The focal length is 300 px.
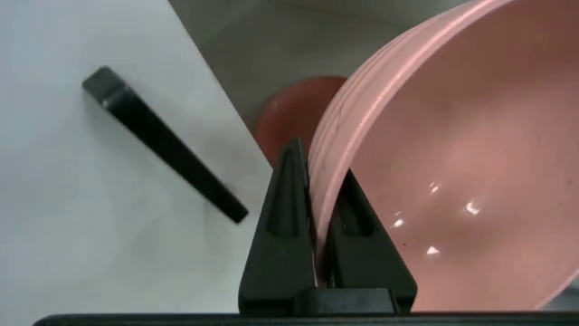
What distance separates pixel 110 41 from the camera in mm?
104

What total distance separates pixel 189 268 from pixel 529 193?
0.628 ft

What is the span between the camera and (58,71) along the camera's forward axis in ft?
0.32

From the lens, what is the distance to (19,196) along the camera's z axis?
103 millimetres

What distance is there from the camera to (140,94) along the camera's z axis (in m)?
0.12

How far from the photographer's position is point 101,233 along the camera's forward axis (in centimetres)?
12.9

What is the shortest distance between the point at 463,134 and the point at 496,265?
0.07 m

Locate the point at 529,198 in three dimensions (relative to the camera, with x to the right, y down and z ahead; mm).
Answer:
(122, 16, 154)

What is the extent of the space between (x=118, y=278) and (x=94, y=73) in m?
0.10

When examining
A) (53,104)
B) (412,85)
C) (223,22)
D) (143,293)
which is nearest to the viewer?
(53,104)

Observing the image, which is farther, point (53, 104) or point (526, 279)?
point (526, 279)

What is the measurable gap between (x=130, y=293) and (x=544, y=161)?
8.68 inches

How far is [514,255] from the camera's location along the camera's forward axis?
0.15 m

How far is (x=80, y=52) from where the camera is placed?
9.9 cm

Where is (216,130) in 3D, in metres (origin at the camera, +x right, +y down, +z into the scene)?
(-0.039, -0.019, 0.154)

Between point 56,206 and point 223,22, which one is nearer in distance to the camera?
point 56,206

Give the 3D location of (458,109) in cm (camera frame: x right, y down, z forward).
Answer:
(8.0, -2.8, 14.3)

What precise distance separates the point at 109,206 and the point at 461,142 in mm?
170

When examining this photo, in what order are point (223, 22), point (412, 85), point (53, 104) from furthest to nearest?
1. point (223, 22)
2. point (412, 85)
3. point (53, 104)

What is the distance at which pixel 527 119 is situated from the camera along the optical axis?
144mm

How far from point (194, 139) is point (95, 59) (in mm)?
54

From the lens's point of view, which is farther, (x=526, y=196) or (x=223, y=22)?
(x=223, y=22)

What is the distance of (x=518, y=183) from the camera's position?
0.508 feet
